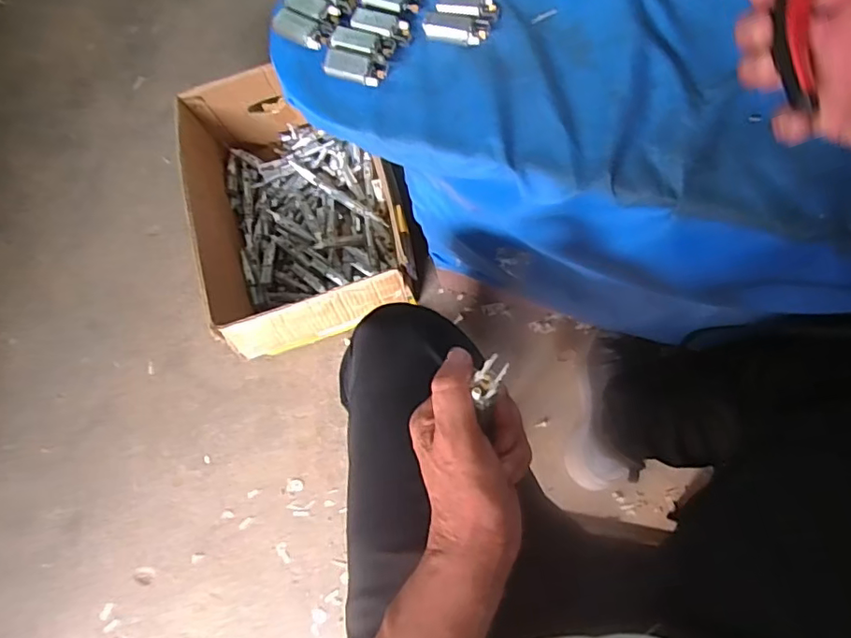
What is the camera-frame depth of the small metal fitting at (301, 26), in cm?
41.8
